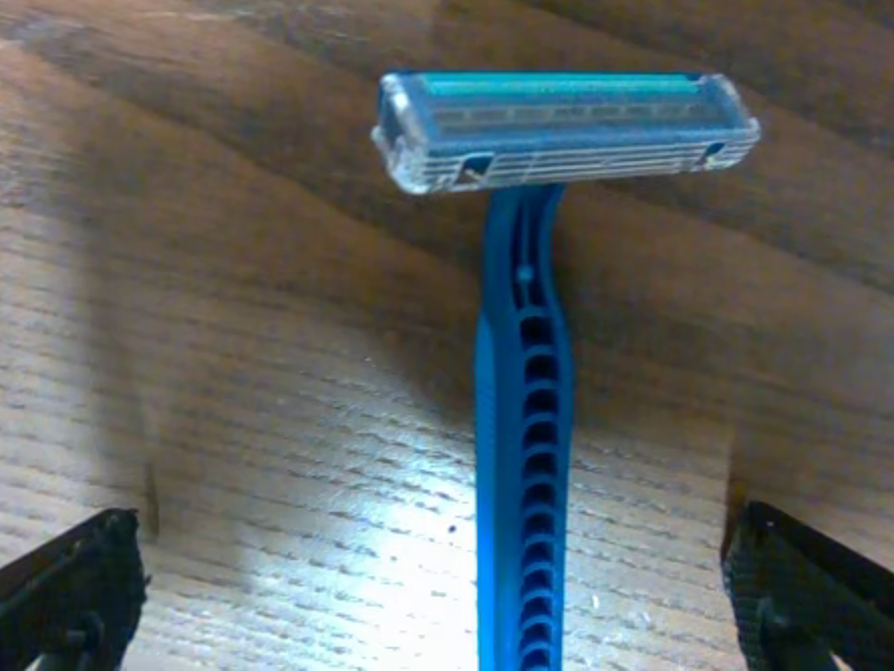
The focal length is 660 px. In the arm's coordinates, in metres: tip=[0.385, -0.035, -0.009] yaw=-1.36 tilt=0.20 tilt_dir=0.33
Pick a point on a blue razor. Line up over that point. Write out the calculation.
Blue razor: at (522, 410)
Spot straight below the gripper: (416, 526)
Offset right in the image ≈ 0.013 m
Offset up in the image ≈ 0.024 m
Image right, in the arm's axes = (cos(yaw), sin(yaw)) = (cos(-1.36), sin(-1.36)) = (0.209, -0.978)
Image up, in the arm's axes = (-sin(yaw), cos(yaw)) = (0.978, 0.209)
Move = offset right × image right + offset up × image up = 0.013 × (0.209, -0.978) + 0.024 × (0.978, 0.209) = (0.026, -0.008) m
New position = tip + move = (0.385, -0.035) + (0.026, -0.008) = (0.411, -0.043) m
Distance to move = √(0.026² + (-0.008)²) = 0.027 m
Lined up to begin with (within 0.02 m)? 0.027 ≥ 0.02, so no
